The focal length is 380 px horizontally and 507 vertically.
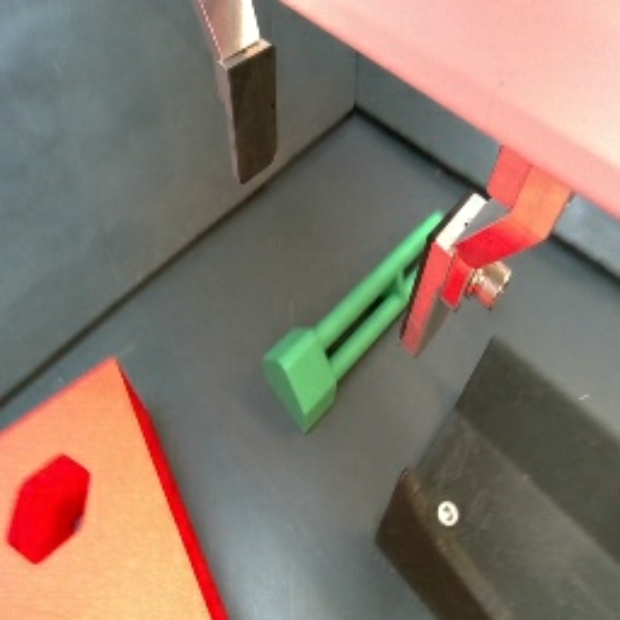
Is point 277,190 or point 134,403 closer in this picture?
point 134,403

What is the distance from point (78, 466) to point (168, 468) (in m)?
0.049

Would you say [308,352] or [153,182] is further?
[153,182]

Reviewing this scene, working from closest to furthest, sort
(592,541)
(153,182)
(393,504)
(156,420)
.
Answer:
(393,504) < (592,541) < (156,420) < (153,182)

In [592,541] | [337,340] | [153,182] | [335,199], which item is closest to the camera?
[592,541]

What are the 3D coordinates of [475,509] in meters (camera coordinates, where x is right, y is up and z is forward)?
(0.093, -0.080, 0.203)

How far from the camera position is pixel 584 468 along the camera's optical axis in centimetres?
19.4

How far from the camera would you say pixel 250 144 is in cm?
15.0

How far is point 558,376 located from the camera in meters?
0.245

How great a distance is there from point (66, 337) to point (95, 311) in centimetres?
2.3

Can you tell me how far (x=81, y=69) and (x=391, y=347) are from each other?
256 millimetres

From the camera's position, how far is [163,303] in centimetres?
28.1

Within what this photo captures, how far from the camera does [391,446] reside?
0.227m

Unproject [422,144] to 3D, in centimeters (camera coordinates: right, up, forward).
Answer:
(10.9, 11.5, 34.3)

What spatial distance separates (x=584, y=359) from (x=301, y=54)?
0.289 meters

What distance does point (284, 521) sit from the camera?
209mm

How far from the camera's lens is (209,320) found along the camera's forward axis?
0.273 metres

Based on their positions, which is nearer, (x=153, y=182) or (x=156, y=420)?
(x=156, y=420)

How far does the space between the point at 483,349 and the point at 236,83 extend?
205 millimetres

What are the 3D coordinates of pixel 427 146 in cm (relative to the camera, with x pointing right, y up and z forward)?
(11.2, 11.2, 34.1)

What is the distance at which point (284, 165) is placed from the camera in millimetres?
341

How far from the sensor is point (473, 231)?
0.094 meters

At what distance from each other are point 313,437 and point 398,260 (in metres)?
0.104
